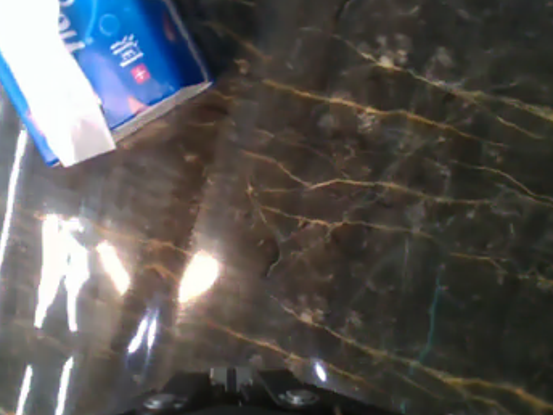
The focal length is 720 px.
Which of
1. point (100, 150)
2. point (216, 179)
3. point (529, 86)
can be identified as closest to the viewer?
point (529, 86)

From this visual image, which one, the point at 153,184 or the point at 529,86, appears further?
the point at 153,184

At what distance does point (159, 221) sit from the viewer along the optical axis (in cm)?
42.4

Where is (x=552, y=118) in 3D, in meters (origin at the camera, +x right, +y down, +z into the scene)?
(0.130, -0.042, 0.348)

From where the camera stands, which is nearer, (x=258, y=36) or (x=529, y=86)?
(x=529, y=86)

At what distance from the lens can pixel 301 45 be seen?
0.374 m

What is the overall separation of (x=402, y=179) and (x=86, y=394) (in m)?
0.251

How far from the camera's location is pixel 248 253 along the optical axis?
0.412 metres

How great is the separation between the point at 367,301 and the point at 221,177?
10.5 cm

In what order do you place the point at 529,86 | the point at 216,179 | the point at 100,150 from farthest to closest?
the point at 216,179, the point at 100,150, the point at 529,86

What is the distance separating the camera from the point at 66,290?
0.456m

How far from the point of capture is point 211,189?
40.9cm

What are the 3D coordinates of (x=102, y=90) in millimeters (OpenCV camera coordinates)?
(-88, -59, 361)

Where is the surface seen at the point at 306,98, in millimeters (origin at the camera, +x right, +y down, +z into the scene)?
(16, -57, 380)

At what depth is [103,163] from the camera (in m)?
0.426

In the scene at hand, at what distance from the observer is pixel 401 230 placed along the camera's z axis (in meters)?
0.383

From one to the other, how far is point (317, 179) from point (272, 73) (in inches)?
2.42

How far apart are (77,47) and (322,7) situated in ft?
0.409

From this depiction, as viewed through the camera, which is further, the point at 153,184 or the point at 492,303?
the point at 153,184

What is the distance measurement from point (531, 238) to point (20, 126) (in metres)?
0.298

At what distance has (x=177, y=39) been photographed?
0.367 m

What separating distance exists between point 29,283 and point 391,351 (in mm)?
231

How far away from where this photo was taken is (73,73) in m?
0.361
